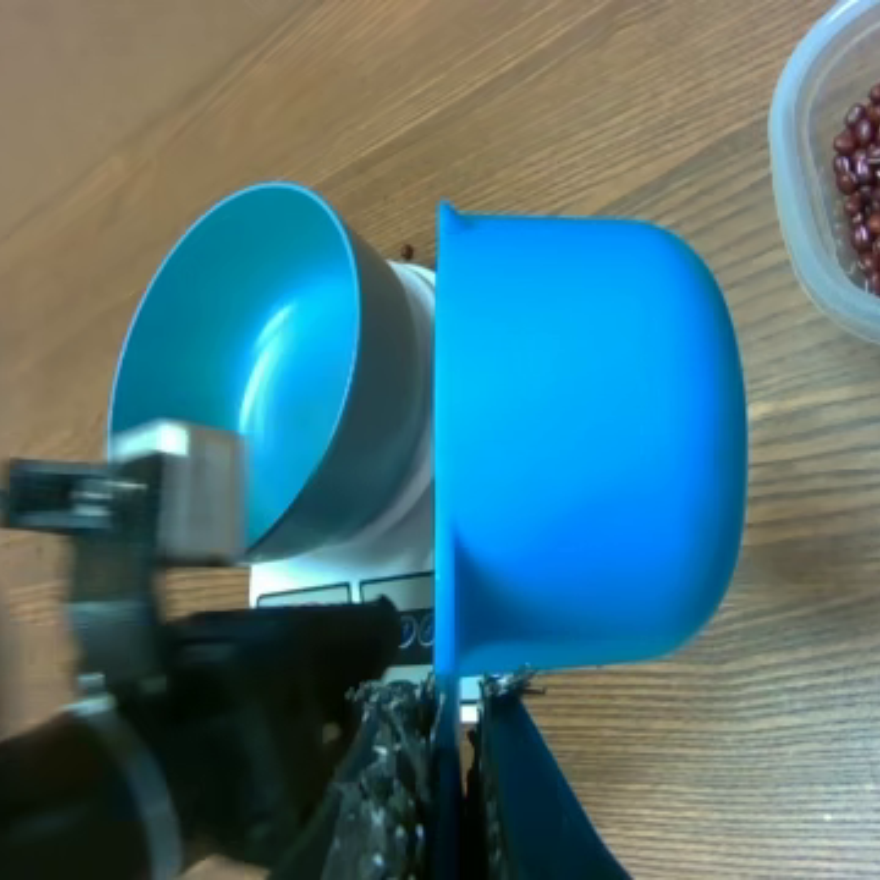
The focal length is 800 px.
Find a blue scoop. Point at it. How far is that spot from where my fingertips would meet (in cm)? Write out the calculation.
Where the fingertips would meet: at (471, 727), depth ≈ 9.5 cm
Blue scoop: at (590, 389), depth ≈ 9.1 cm
Forward = object depth - fingertip depth = 9.1 - 9.5 = -0.4 cm
Right of the fingertips ≈ 1.4 cm
Down from the fingertips ≈ -4.0 cm
Straight-line distance = √(forward² + right² + down²) = √((-0.4)² + 1.4² + (-4.0)²) = 4.3 cm
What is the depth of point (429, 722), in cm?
8.0
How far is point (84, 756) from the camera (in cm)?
19.9
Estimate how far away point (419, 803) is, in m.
0.066
